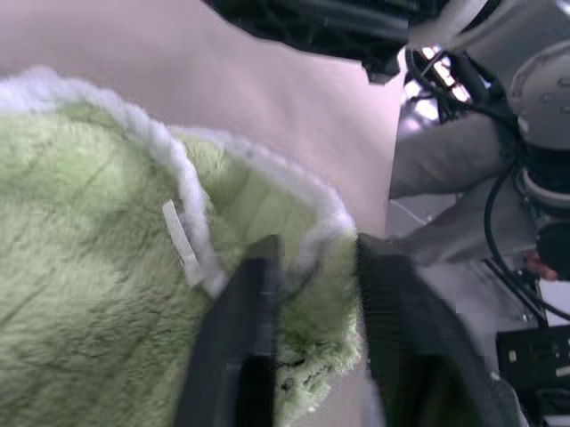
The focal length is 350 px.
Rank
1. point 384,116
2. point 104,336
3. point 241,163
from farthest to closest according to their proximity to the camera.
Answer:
point 384,116, point 241,163, point 104,336

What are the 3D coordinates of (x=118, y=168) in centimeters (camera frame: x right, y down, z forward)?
(-4.6, -1.3, 9.7)

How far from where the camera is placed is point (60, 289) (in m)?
0.083

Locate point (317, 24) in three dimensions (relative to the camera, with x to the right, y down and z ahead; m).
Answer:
(0.009, -0.054, 0.098)

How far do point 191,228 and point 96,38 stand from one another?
115 millimetres

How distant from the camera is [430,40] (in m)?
0.151

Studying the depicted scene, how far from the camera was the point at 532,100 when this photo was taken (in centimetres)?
19.3

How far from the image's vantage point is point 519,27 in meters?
0.164

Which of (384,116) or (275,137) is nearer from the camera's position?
(275,137)

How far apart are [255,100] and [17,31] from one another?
0.401 feet

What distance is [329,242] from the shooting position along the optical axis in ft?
0.309

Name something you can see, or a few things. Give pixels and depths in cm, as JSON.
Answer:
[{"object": "small white tag", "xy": [180, 243], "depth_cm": 10.5}]

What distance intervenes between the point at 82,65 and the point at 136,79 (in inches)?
0.87

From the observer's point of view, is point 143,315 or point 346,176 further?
point 346,176

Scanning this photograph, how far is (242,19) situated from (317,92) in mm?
193

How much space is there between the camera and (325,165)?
0.247 meters

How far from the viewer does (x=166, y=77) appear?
17.4 centimetres

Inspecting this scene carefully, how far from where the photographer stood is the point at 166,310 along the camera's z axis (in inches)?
3.84
